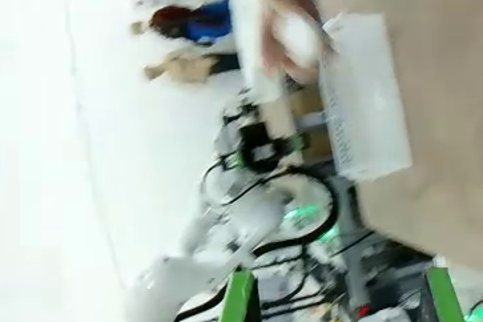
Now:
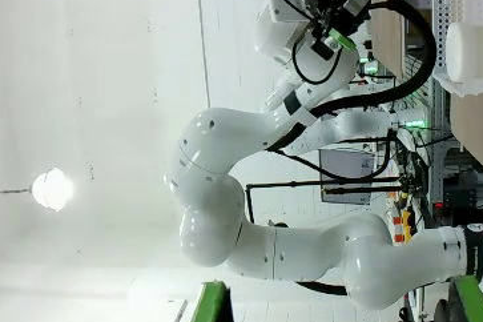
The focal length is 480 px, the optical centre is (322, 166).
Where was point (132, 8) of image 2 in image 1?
[24, 171]
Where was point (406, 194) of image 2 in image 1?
[331, 305]
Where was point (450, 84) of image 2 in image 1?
[358, 173]
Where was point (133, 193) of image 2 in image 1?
out of view
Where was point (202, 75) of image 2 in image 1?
[102, 231]
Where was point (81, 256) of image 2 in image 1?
out of view
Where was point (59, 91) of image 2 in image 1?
out of view
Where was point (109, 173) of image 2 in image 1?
out of view
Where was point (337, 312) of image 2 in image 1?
out of view
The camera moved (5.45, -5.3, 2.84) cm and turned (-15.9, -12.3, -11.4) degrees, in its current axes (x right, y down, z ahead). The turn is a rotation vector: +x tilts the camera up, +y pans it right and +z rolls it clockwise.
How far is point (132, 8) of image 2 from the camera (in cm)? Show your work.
Same point in image 1: (24, 171)
Lens distortion: too large to triangulate
Depth by eye: about 434.2 cm
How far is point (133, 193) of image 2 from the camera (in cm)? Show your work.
Same point in image 1: out of view, so can't triangulate
Depth by eye: about 489.5 cm
